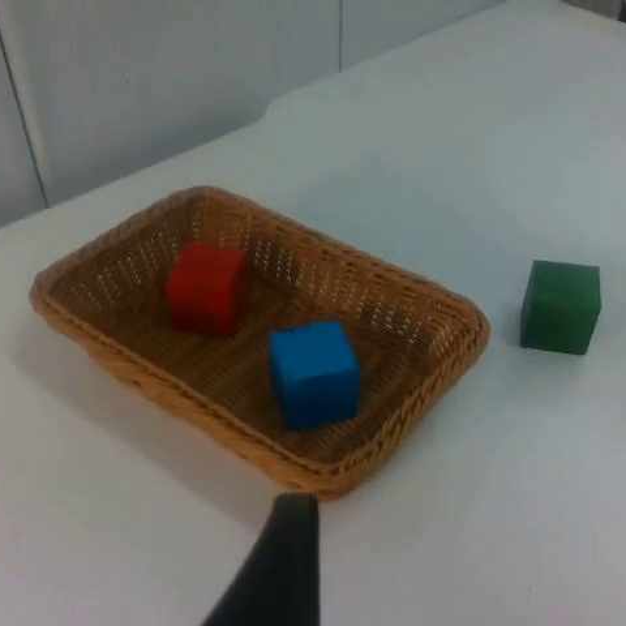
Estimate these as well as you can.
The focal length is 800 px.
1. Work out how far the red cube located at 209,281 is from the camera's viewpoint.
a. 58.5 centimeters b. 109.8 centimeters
a
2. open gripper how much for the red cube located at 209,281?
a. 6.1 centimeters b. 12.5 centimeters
a
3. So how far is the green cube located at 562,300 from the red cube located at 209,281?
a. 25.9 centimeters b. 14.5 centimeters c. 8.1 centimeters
a
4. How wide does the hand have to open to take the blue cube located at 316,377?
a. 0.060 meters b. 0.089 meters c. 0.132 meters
a
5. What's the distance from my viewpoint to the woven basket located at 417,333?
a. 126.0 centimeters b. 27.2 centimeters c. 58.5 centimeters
c
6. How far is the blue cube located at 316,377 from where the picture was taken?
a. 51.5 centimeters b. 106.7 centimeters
a
